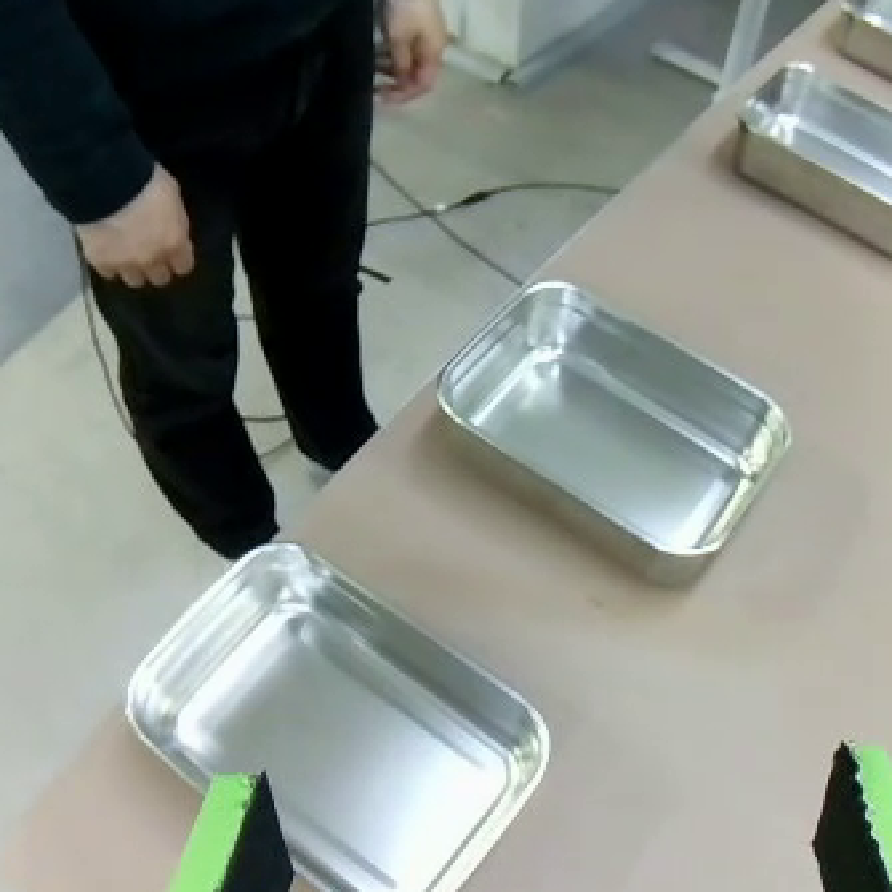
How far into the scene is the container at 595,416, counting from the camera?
23.6 in.
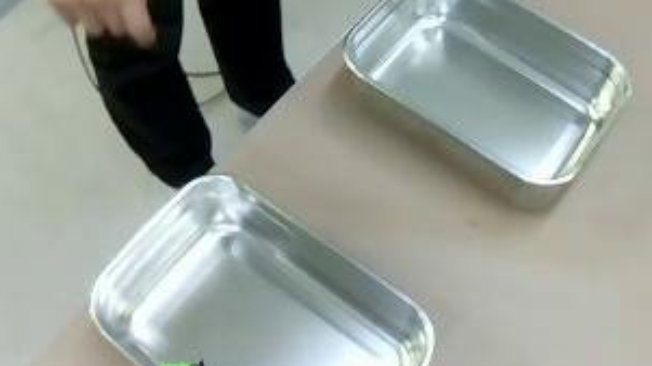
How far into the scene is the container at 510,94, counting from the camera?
23.3 in.
